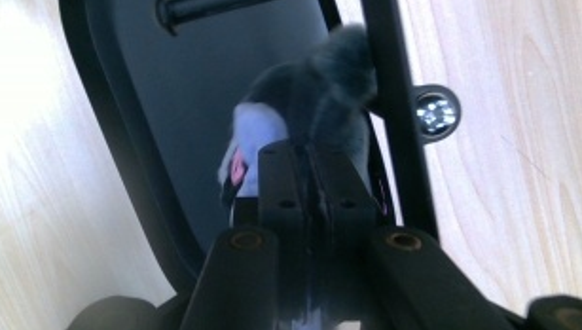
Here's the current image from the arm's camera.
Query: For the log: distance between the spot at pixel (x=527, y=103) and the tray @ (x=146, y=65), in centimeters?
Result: approx 24.4 cm
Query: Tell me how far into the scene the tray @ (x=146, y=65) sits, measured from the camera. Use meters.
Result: Approximately 0.258 m.
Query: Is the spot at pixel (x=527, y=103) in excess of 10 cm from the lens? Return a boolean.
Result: True
